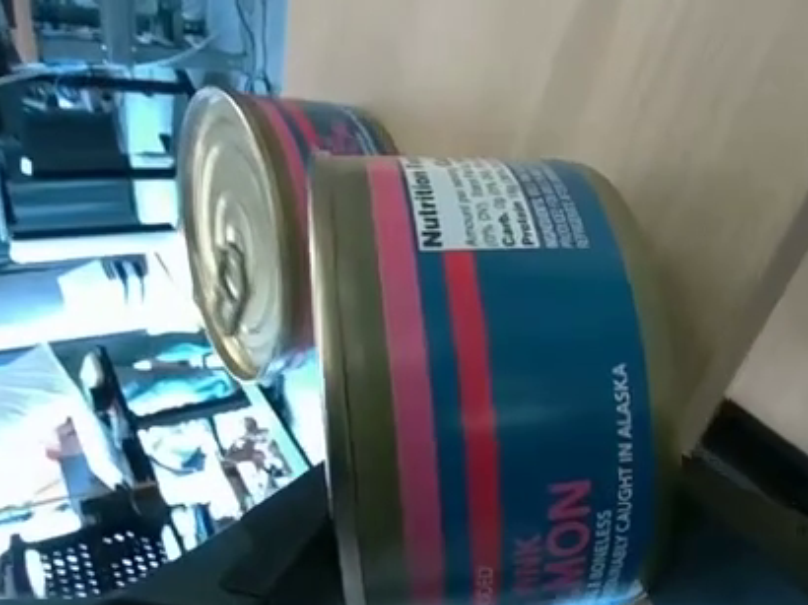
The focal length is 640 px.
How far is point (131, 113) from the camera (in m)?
3.24
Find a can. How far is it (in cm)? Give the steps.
Location: (491, 322)
Opposite edges: (327, 413), (670, 381)
Apparent span = √((670 - 327)² + (413 - 381)²) = 344 px
True span ≈ 4.3 cm
Depth = focal length × true span / apparent span = 640 × 4.3 / 344 = 8.0 cm
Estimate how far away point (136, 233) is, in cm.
371.1
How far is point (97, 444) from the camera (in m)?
2.44
